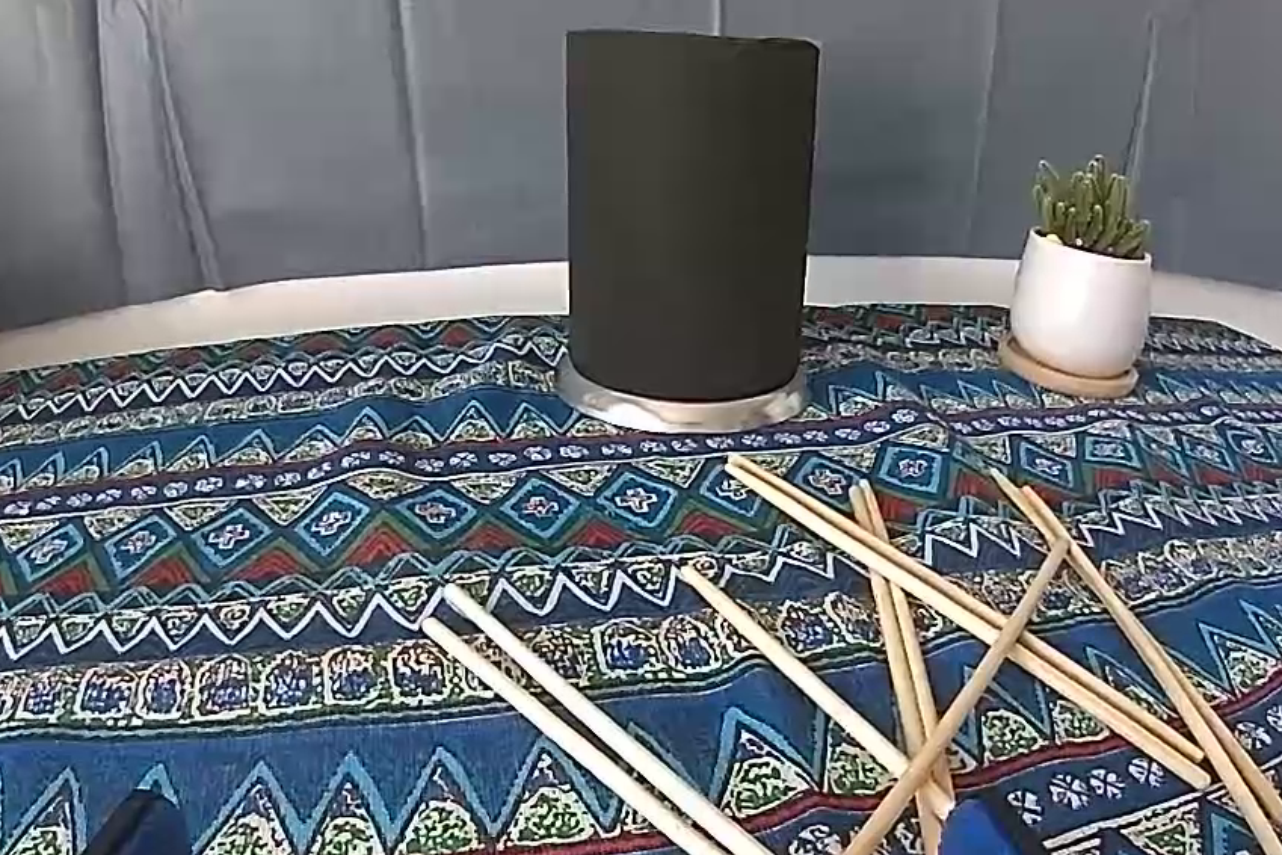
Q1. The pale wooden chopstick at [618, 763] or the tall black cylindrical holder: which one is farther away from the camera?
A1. The tall black cylindrical holder.

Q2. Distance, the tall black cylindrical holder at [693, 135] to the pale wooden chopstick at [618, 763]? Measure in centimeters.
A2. Approximately 23.9 cm.

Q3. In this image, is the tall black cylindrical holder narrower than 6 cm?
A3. No.

